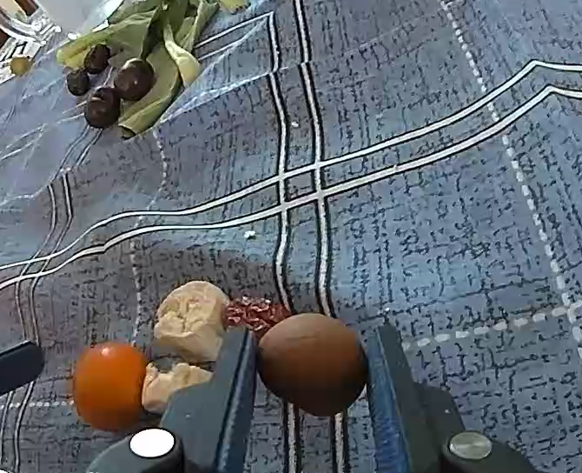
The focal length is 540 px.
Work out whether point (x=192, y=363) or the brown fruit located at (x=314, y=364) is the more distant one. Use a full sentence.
Of point (x=192, y=363) and the brown fruit located at (x=314, y=364), the one with the larger depth is point (x=192, y=363).

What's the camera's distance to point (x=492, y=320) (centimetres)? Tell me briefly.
From the lens, point (x=492, y=320) is about 14.1 centimetres away.

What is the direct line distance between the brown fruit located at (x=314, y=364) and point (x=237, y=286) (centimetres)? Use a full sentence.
distance from the brown fruit located at (x=314, y=364) to point (x=237, y=286) is roughly 8.2 centimetres

